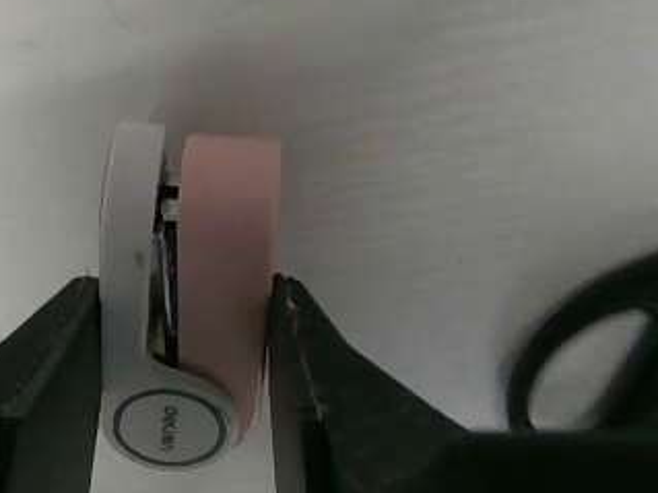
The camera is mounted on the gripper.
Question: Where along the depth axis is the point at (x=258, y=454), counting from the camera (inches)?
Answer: 8.0 inches

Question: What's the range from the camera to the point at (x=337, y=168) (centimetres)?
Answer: 15.5 centimetres

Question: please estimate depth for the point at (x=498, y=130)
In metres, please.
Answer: 0.151 metres

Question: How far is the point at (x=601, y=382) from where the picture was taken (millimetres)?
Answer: 185 millimetres

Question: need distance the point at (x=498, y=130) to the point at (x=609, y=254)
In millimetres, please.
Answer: 37 millimetres

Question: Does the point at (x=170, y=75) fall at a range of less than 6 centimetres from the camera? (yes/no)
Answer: No

